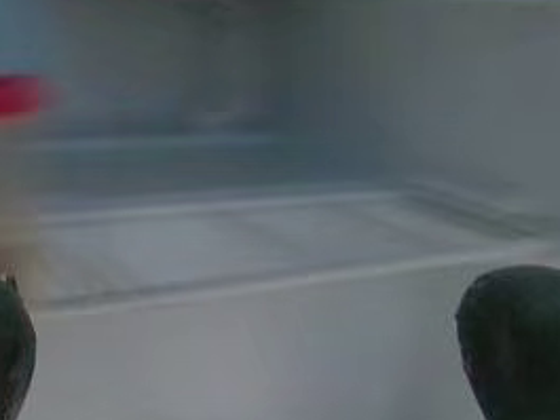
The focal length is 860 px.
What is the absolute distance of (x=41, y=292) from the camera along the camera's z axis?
300 millimetres

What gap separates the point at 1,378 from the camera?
0.287 feet

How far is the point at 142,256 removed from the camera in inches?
13.73

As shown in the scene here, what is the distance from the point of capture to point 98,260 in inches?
13.31

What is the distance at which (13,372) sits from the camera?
9.0 cm

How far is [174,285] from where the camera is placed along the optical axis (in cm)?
32.3

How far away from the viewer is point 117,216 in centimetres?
39.0
